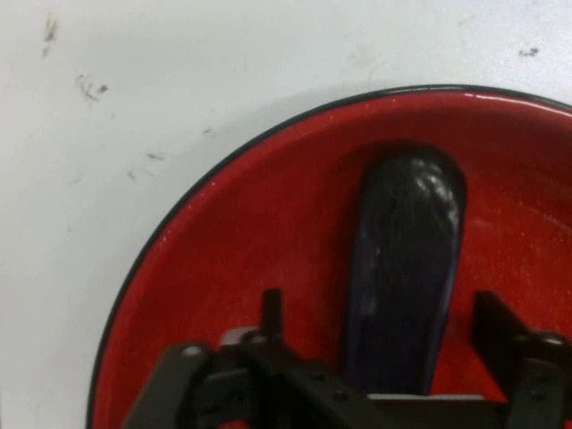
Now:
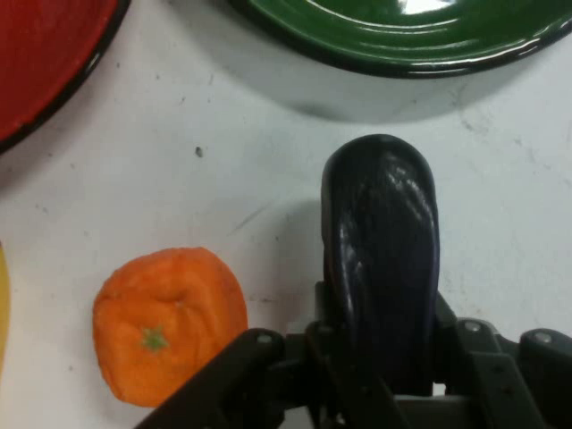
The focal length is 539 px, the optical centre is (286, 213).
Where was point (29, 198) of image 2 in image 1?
out of view
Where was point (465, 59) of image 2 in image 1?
out of view
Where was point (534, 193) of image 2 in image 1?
out of view
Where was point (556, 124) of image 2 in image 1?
out of view
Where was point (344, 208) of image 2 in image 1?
moved
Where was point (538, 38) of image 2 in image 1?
out of view
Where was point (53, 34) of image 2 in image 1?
out of view
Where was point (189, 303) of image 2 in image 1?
out of view
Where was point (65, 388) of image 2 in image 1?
out of view
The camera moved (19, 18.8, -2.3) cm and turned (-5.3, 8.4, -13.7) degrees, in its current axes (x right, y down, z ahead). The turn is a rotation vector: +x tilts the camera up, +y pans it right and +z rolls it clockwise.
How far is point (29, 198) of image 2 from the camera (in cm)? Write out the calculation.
Match in image 1: out of view, so can't triangulate
Depth ≈ 23.7 cm
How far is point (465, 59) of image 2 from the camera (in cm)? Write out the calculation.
Match in image 1: out of view, so can't triangulate
Depth ≈ 21.9 cm
